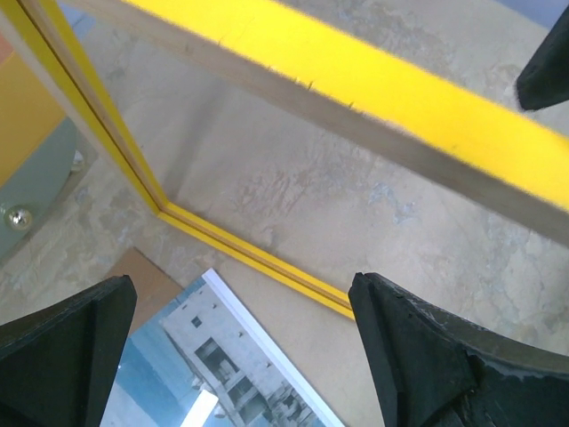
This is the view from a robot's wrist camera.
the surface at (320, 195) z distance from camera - 446 mm
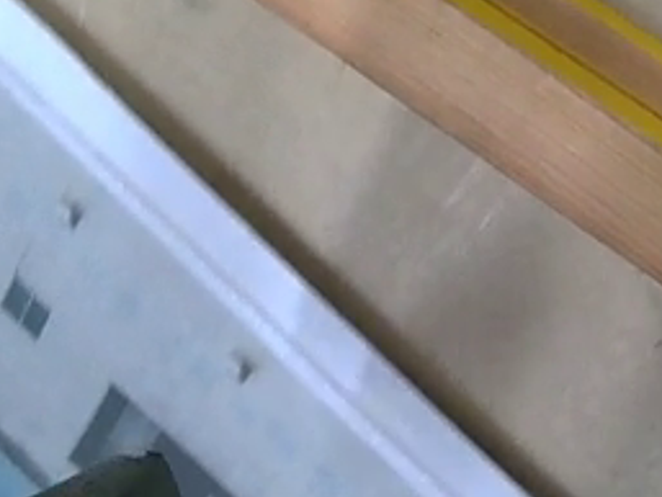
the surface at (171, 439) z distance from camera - 203 mm
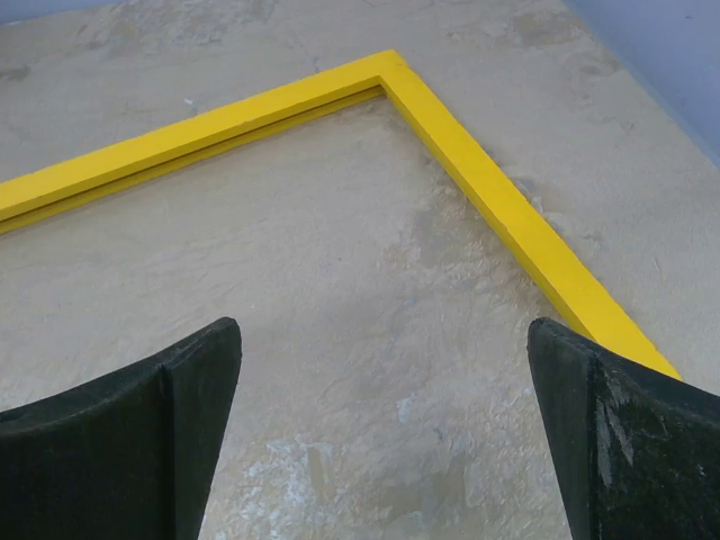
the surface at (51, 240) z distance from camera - 275 mm
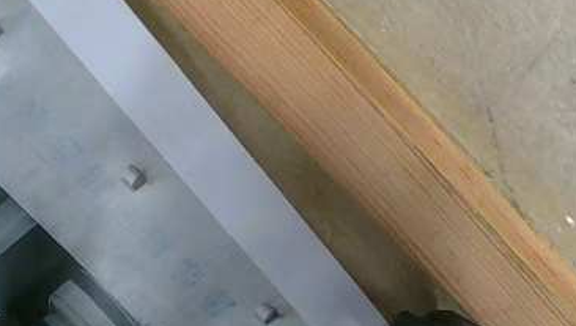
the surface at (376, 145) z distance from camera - 129 mm
